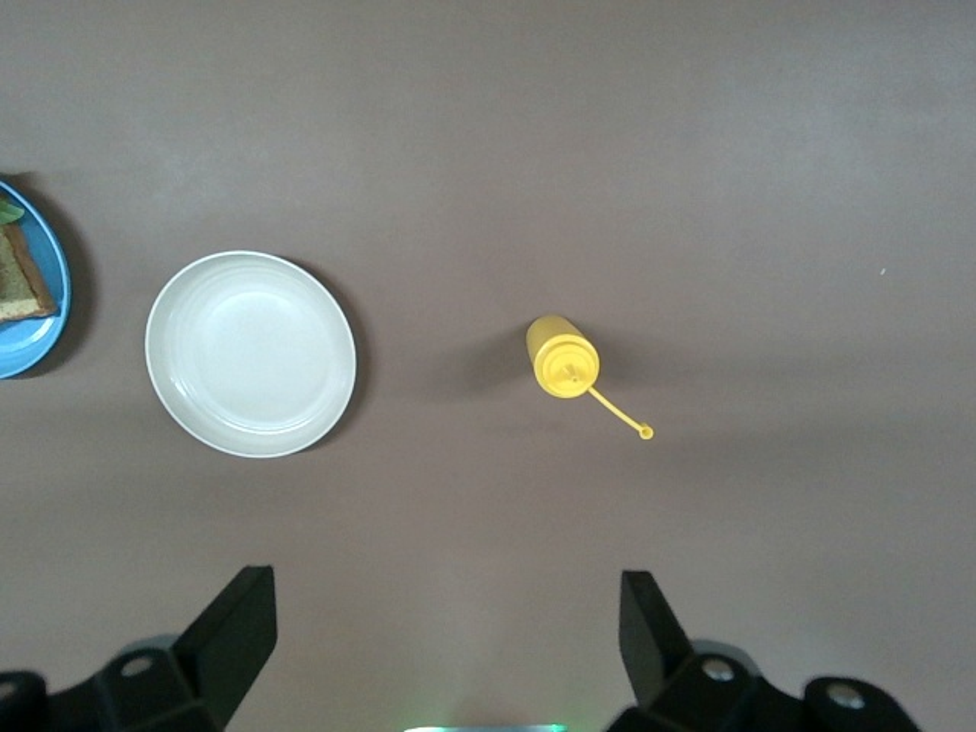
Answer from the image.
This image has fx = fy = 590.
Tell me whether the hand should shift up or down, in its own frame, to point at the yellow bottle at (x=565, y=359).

Up

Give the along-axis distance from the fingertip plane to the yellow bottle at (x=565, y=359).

Approximately 26.8 cm

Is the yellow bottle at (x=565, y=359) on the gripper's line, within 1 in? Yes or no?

No

